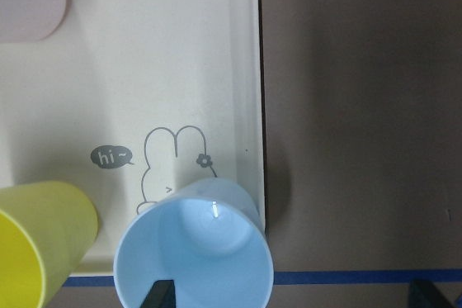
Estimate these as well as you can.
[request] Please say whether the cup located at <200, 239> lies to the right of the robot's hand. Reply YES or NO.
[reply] NO.
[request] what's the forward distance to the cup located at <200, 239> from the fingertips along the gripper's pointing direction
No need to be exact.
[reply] Around 4 in.
